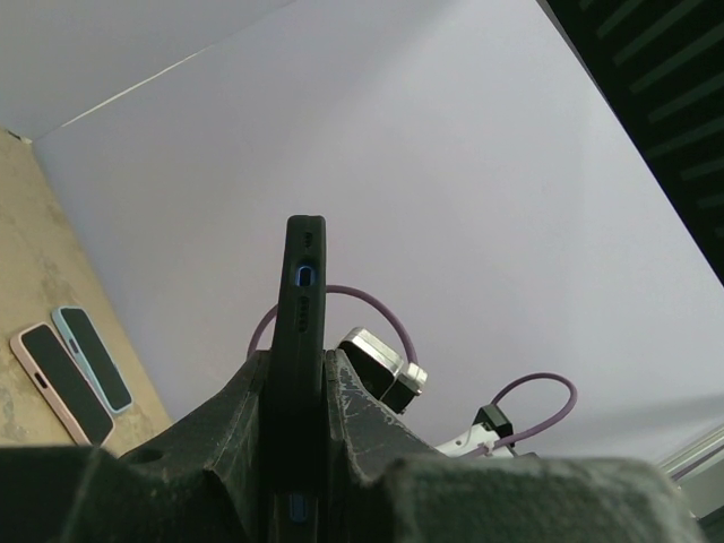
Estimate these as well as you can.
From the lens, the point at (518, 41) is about 90.4 cm away.
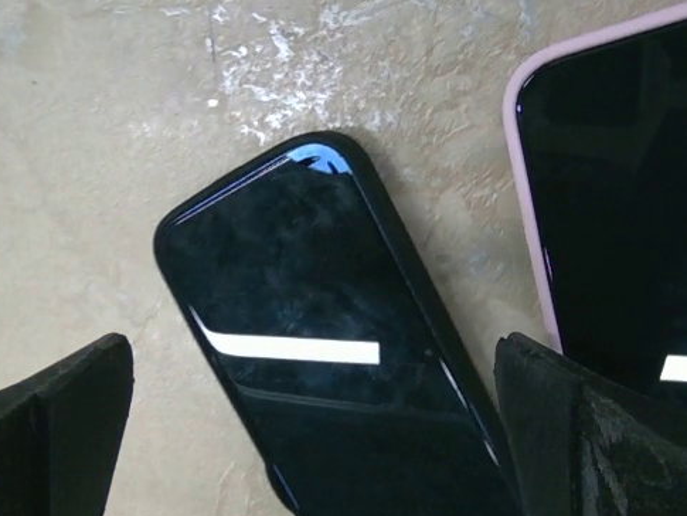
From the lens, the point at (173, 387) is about 21.8 cm away.
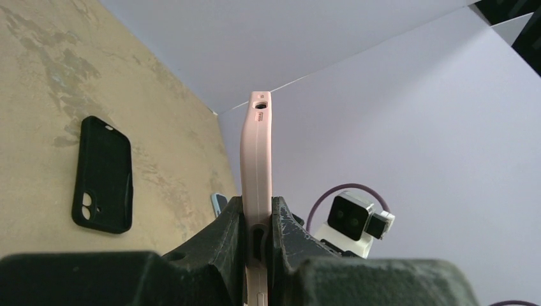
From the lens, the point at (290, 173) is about 85.8 cm away.
